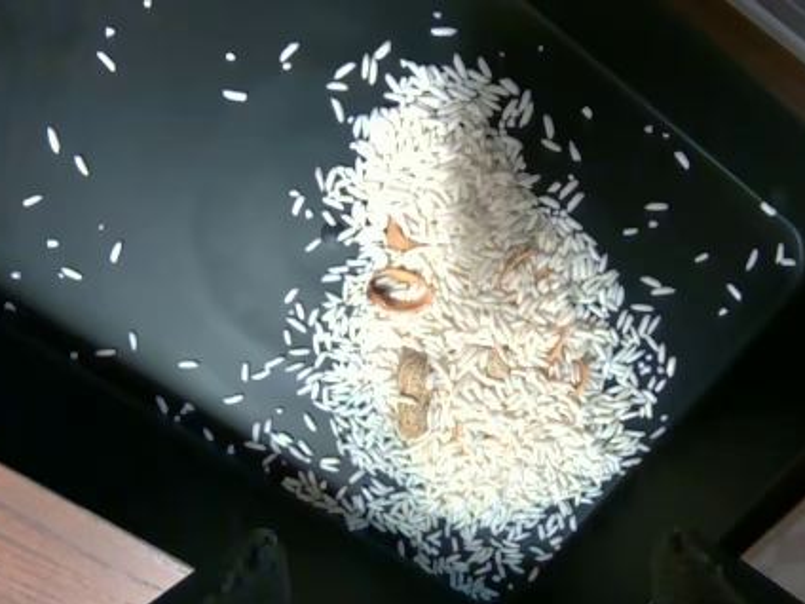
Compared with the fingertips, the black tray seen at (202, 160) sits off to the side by eight centimetres left.
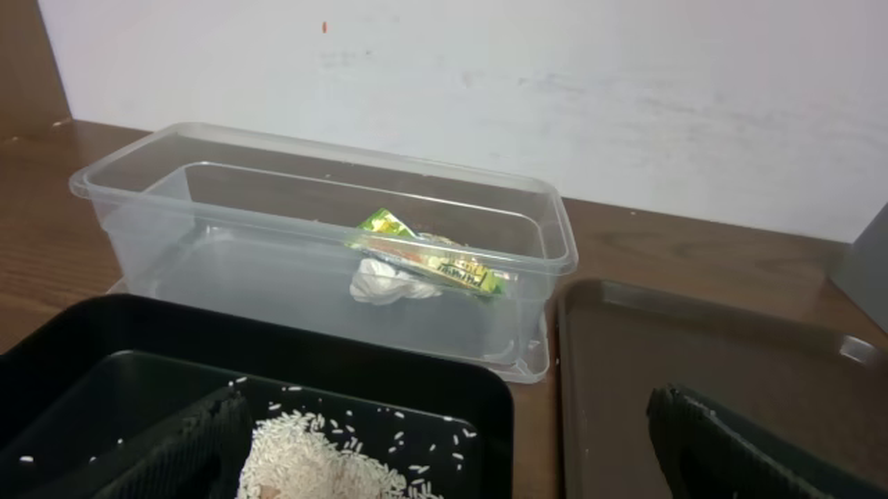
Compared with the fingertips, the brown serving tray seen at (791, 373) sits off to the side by twenty-eight centimetres right.
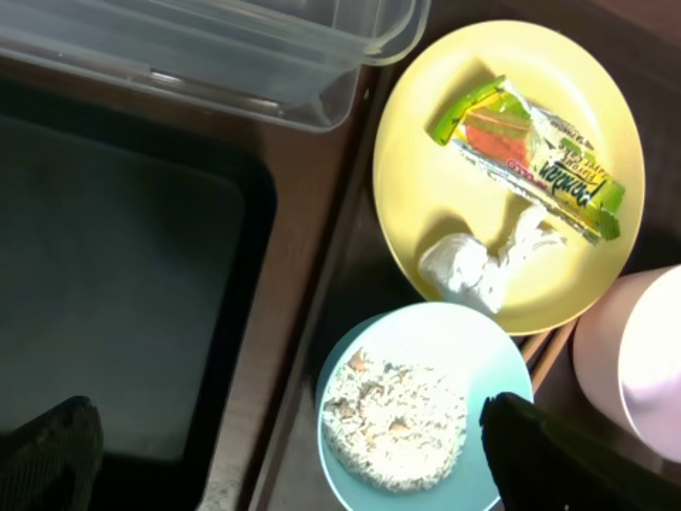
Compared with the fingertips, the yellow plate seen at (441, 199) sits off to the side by nine centimetres right.
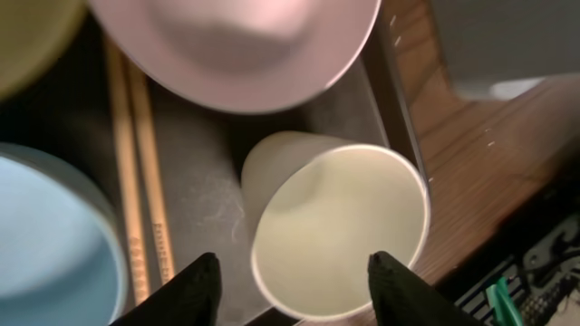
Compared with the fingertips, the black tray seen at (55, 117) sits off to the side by eleven centimetres left.
